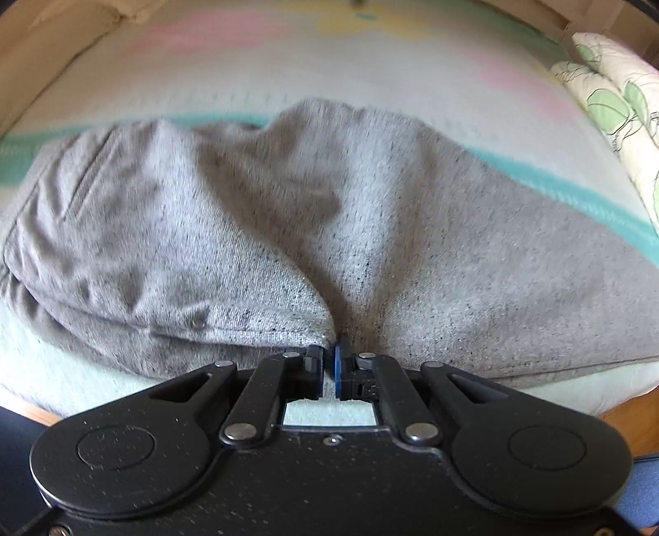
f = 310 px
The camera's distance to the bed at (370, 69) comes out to 35.0 cm.
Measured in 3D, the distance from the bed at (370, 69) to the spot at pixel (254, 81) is 15.9 cm.
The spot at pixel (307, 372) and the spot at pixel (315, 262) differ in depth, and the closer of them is the spot at pixel (307, 372).
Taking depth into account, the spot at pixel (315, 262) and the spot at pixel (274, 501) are 15.4 cm apart.
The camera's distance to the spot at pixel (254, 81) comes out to 30.7 cm.
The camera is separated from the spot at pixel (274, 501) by 4.2 cm.
